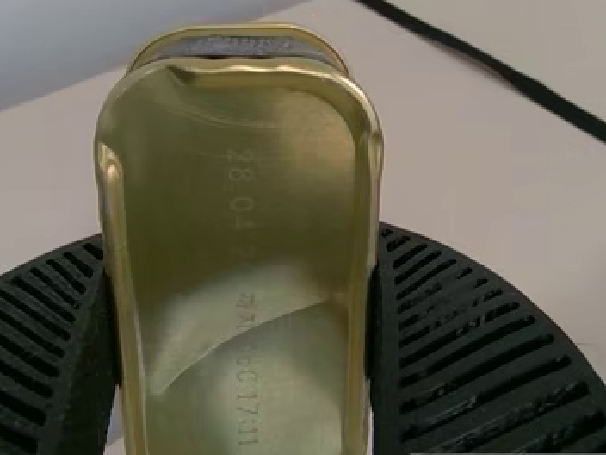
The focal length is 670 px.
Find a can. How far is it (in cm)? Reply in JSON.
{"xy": [240, 135], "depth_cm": 10.8}
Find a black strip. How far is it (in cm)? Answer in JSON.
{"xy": [534, 90], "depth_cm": 50.9}
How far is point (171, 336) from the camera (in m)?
0.117
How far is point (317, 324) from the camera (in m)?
0.118
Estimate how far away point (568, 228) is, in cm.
41.2
